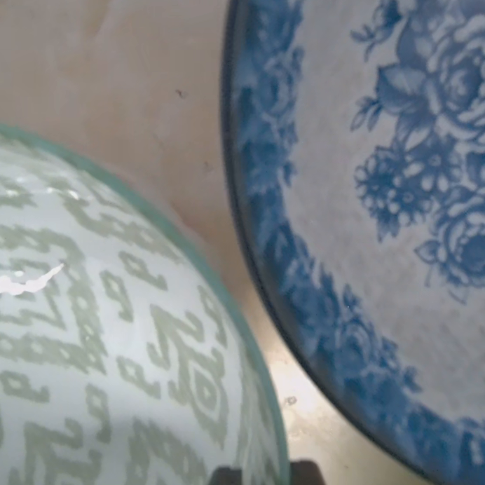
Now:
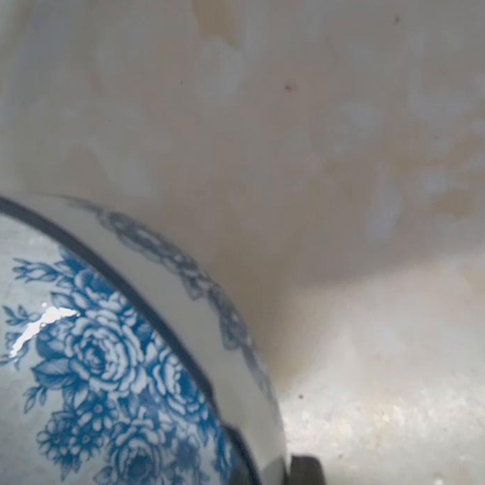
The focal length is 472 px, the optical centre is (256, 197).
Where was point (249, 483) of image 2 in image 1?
on the gripper
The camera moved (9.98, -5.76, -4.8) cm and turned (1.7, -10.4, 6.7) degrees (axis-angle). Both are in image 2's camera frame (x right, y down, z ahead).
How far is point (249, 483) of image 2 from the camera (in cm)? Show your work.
In image 1: it moves with the camera, so can't triangulate
Depth ≈ 7.6 cm
